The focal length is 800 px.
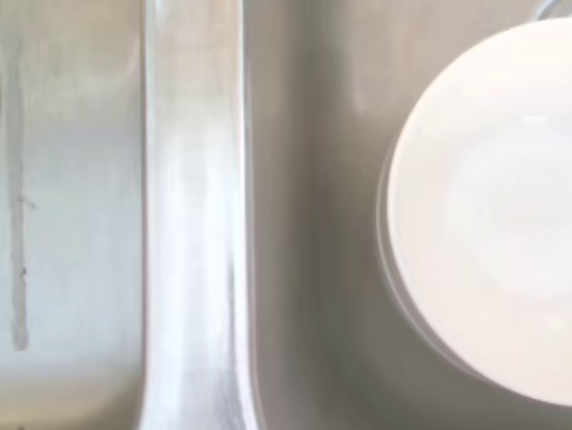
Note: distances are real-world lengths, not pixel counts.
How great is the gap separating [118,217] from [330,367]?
0.440ft

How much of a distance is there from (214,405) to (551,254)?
18.6 cm

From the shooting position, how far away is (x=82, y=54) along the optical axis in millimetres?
426

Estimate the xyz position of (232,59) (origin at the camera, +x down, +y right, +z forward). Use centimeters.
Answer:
(-4.4, -1.5, 22.5)

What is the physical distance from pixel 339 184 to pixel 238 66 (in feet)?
0.645

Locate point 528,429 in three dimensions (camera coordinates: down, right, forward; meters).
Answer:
(0.109, 0.124, 0.406)

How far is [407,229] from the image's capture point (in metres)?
0.320

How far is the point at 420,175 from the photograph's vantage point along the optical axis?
0.327 m

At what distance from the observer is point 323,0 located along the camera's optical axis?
414 millimetres

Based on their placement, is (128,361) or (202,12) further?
(128,361)

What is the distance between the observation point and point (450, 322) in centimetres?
31.5

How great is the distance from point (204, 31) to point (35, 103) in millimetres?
228

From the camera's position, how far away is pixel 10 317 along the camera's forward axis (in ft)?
1.399

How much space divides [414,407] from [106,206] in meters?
0.189

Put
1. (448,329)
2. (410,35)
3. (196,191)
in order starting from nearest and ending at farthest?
(196,191), (448,329), (410,35)

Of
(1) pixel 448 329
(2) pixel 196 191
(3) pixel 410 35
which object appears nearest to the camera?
(2) pixel 196 191

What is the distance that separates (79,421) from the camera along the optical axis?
1.387 ft

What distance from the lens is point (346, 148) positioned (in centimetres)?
41.5

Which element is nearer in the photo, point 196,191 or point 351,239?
point 196,191

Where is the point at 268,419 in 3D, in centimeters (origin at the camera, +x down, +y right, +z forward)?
(5.6, -0.5, 22.5)

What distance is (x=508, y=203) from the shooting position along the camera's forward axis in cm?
34.5

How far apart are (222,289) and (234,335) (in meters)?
0.013
